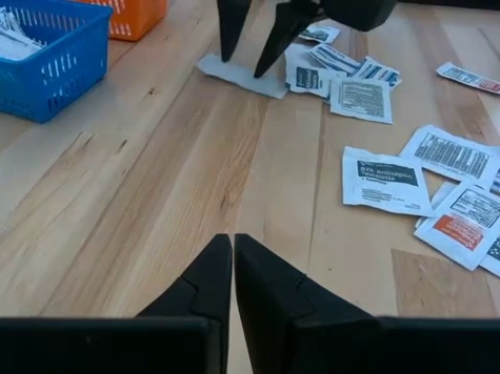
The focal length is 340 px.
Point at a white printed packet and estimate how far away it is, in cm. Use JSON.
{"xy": [383, 178], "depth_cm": 22.8}
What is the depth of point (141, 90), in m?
0.311
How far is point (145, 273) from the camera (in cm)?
18.1
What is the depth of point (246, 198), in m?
0.219
